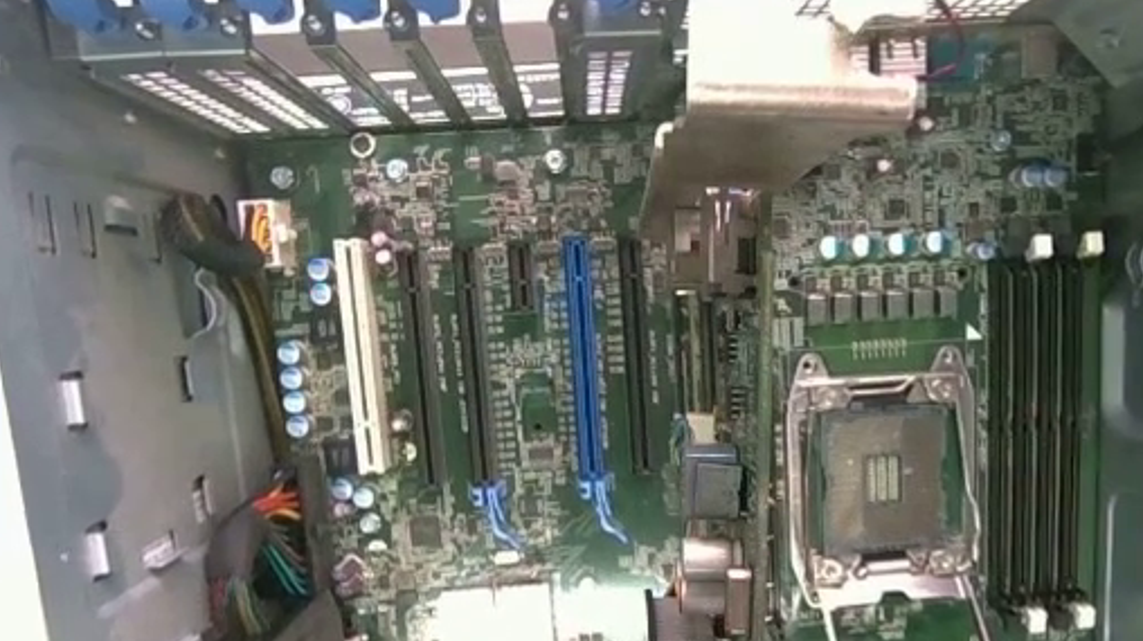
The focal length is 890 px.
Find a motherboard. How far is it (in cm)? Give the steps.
Position in the image: (507, 376)
Opposite edges: (332, 506), (1094, 398)
Size in the image = √((1094 − 332)² + (506 − 398)²) = 770 px
Physical size ≈ 30.4 cm
Distance = focal length × physical size / size in the image = 890 × 30.4 / 770 = 35.1 cm
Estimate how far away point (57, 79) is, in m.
0.219
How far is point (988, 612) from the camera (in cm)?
36.7
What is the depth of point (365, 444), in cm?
32.8
